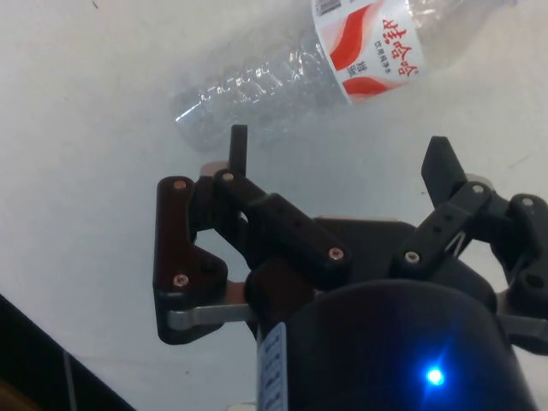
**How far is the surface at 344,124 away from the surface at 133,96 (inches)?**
Approximately 6.2 inches.

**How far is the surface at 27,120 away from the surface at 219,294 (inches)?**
Approximately 12.8 inches.

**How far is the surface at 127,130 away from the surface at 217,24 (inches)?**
Approximately 4.5 inches.

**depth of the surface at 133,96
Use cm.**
It's about 38.2 centimeters away.

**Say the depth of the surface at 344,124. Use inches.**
I'd estimate 15.3 inches.

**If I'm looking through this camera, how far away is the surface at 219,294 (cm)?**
The depth is 14.5 centimeters.

